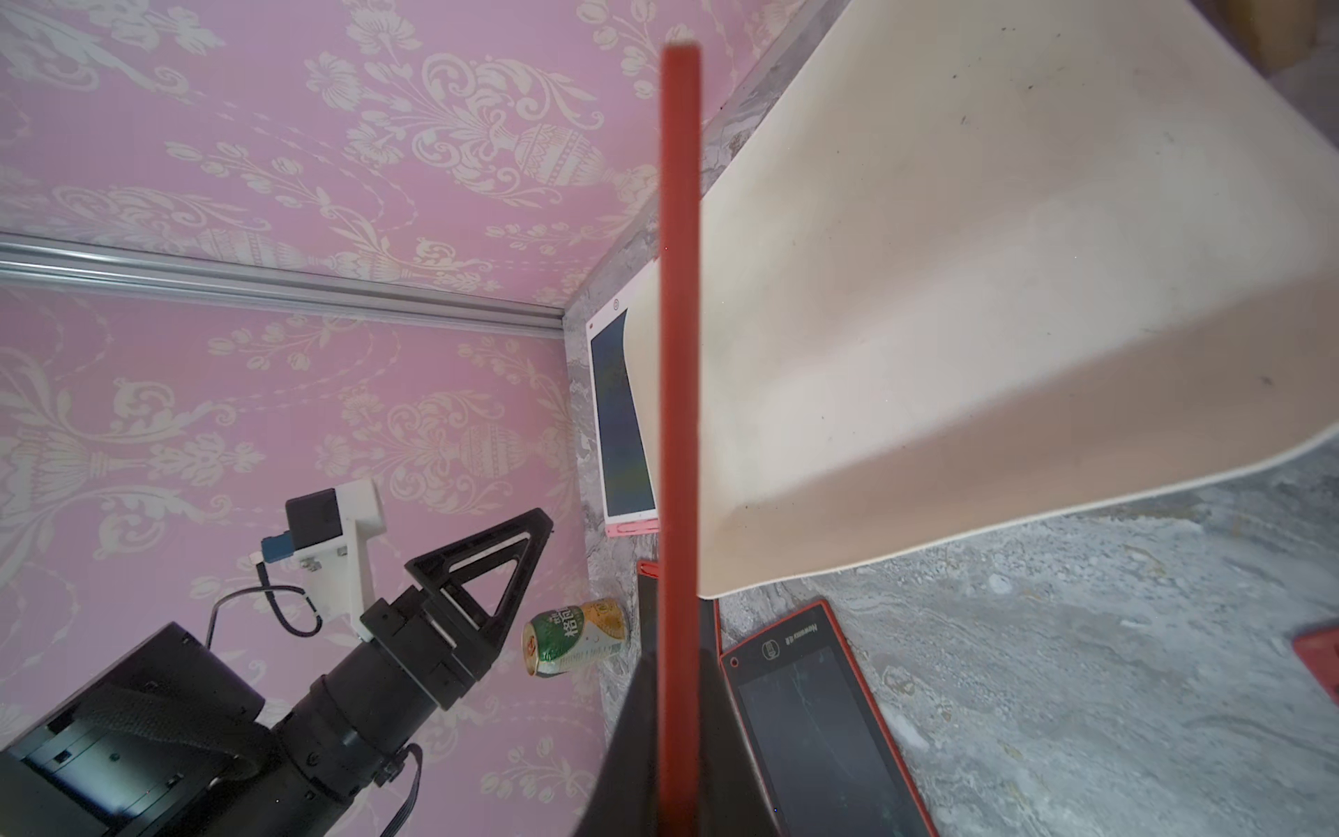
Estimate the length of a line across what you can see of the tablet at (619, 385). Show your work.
Physical size ≈ 28.2 cm
Endpoints: (613, 297), (629, 533)
Size in pixels = sqrt((629 - 613)^2 + (533 - 297)^2) = 237 px
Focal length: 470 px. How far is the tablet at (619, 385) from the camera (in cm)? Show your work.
Distance = focal length * physical size / size in pixels = 470 * 28.2 / 237 = 55.9 cm
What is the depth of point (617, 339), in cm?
60.5
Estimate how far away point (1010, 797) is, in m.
0.253
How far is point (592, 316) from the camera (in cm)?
67.4
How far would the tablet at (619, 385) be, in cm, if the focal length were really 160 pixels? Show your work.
Distance = focal length * physical size / size in pixels = 160 * 28.2 / 237 = 19.0 cm
